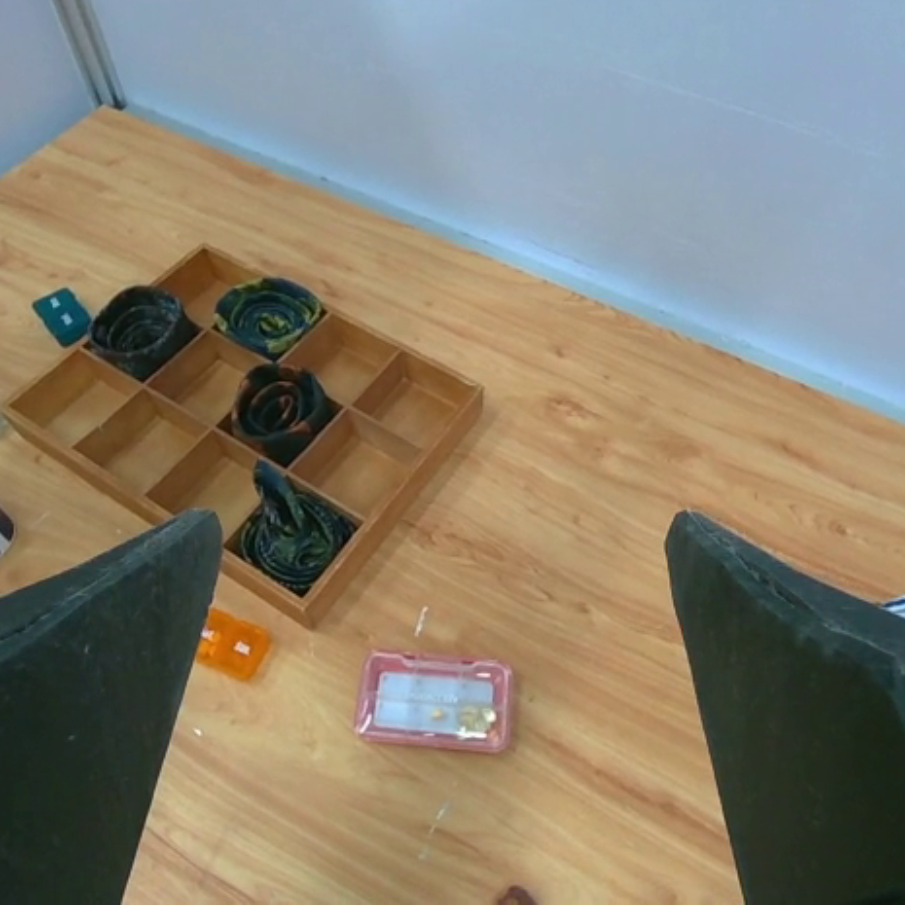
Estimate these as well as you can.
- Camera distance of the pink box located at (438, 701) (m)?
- approx. 0.578 meters
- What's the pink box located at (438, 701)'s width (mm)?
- approx. 65 millimeters
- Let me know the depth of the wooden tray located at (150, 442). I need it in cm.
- approx. 70.0 centimeters
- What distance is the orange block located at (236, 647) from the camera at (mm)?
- approx. 578 millimeters
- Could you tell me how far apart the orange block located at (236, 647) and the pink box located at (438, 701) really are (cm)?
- approx. 16.0 centimeters
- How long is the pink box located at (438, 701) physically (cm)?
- approx. 11.4 centimeters
